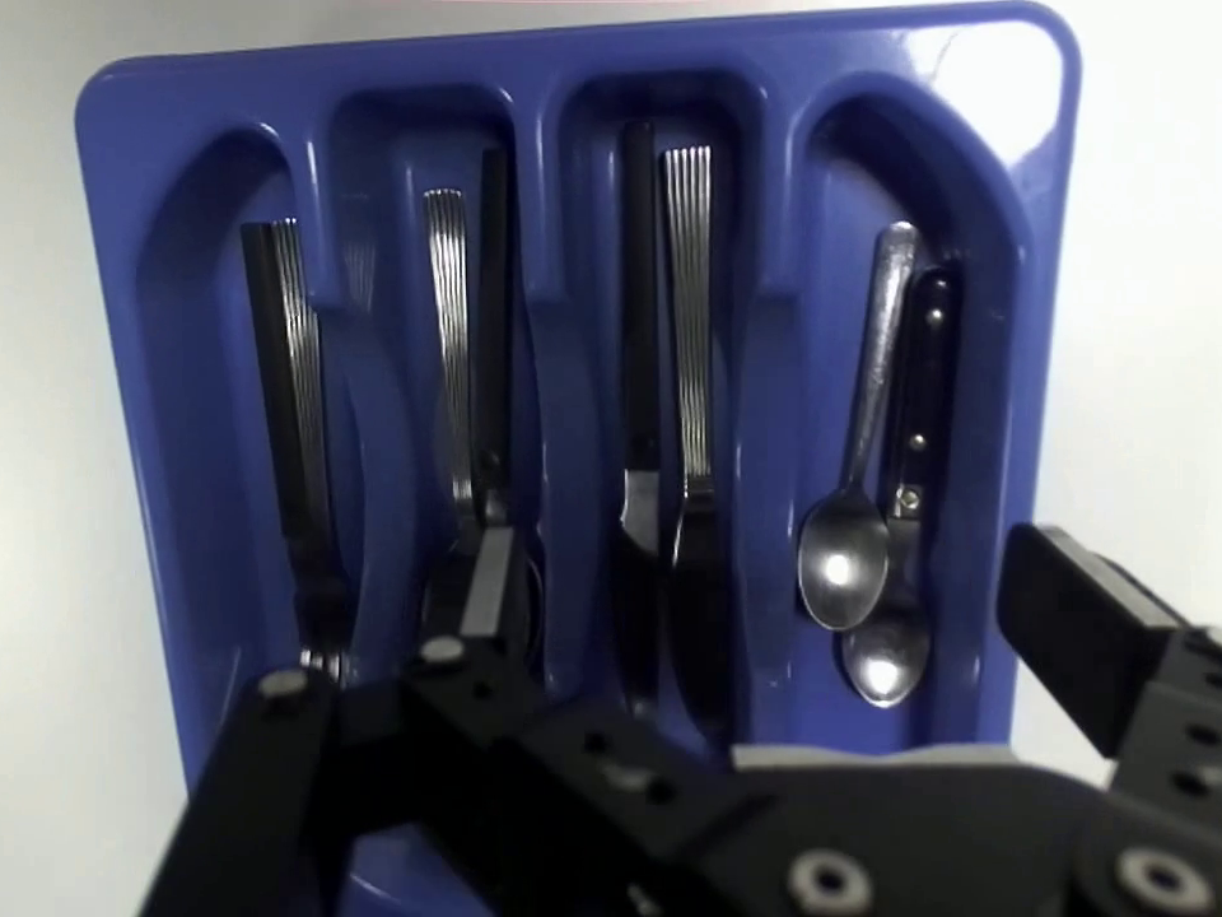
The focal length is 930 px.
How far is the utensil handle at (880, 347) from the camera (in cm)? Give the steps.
Real size ≈ 8.4 cm
Edge pixels: (859, 488), (900, 221)
Size in pixels = √((900 - 859)² + (488 - 221)²) = 270 px
Depth = focal length · real size / size in pixels = 930 · 8.4 / 270 = 28.9 cm
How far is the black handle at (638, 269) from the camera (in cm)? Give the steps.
Real size ≈ 11.1 cm
Edge pixels: (636, 122), (641, 470)
Size in pixels = √((641 - 636)² + (470 - 122)²) = 348 px
Depth = focal length · real size / size in pixels = 930 · 11.1 / 348 = 29.7 cm
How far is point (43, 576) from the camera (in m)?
0.37
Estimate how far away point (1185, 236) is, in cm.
28.6
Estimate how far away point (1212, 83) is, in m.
0.27
